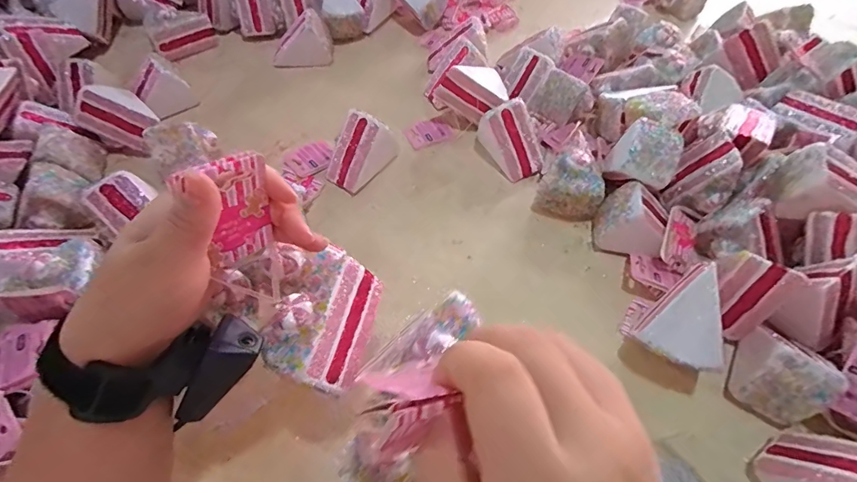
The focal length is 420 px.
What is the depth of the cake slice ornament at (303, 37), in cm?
63.1
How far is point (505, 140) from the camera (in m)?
0.486
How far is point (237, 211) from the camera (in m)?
0.225
